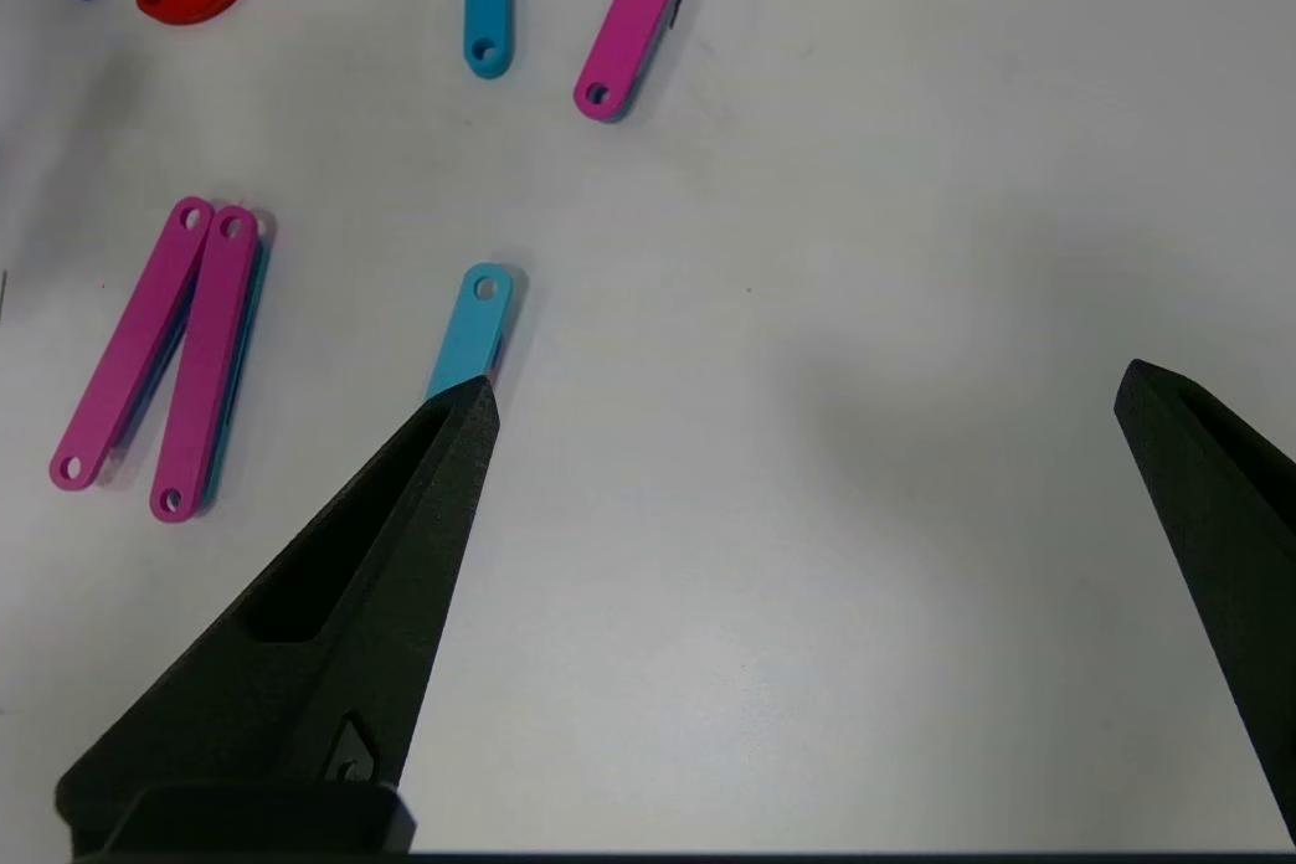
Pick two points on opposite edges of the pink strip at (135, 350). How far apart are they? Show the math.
Physical span: about 12.8 cm
Opposite edges: (68, 490), (207, 203)
Apparent span = sqrt((207 - 68)^2 + (490 - 203)^2) = 319 px
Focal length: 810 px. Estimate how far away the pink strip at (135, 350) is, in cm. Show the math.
Depth = focal length * physical span / apparent span = 810 * 12.8 / 319 = 32.5 cm
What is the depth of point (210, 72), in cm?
35.0
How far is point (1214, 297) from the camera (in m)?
0.279
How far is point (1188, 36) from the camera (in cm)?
29.2
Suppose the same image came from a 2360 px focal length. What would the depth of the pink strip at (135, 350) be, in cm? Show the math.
Depth = focal length * physical span / apparent span = 2360 * 12.8 / 319 = 94.7 cm
